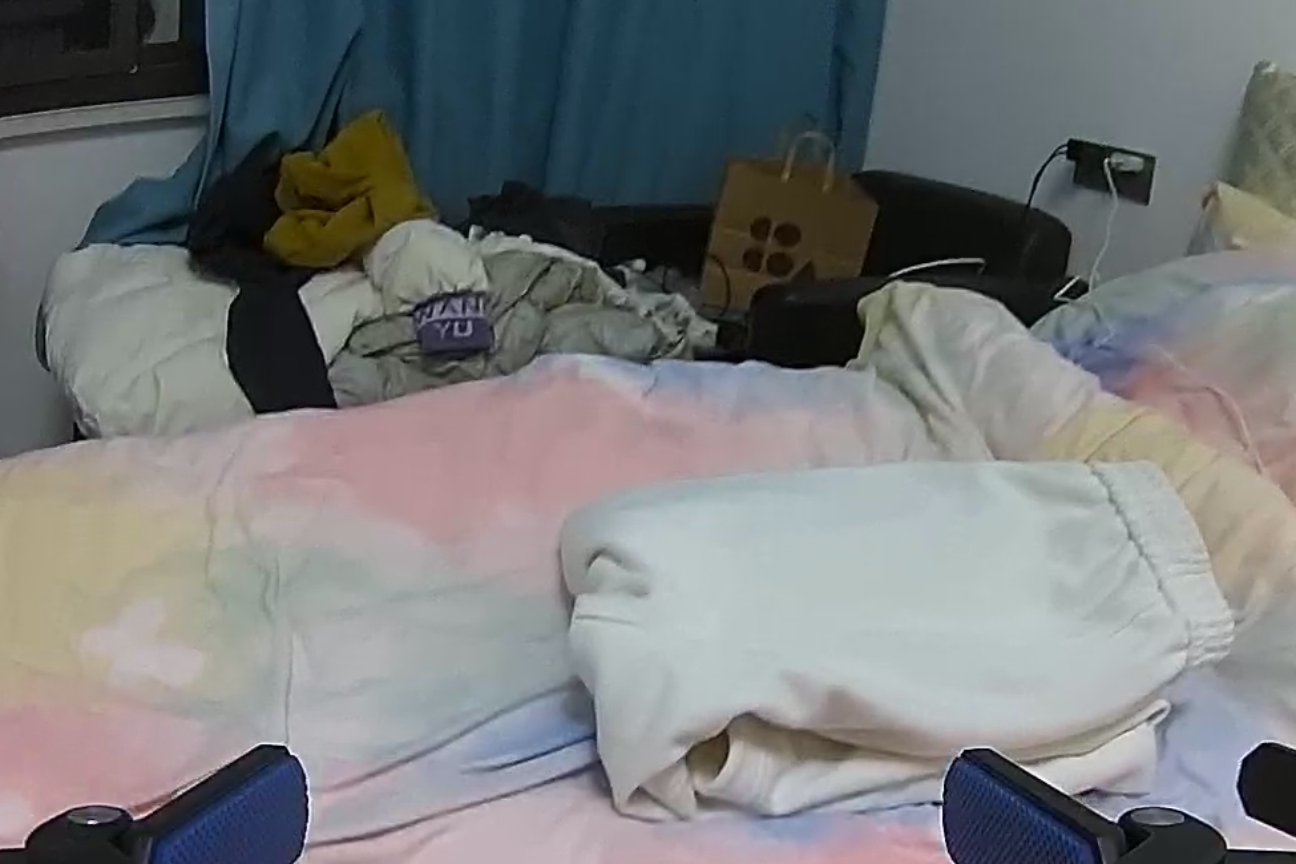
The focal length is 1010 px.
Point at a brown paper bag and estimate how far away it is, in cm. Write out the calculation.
Location: (791, 219)
Endpoints: (708, 241), (867, 192)
Span in the image = √((867 − 708)² + (241 − 192)²) = 166 px
True span ≈ 31.7 cm
Distance = focal length × true span ÷ span in the image = 1010 × 31.7 ÷ 166 = 192.9 cm
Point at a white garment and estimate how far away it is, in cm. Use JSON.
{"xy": [806, 640], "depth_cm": 50.2}
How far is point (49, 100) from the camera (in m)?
1.534
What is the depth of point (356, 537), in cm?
67.0
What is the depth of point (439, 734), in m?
0.514
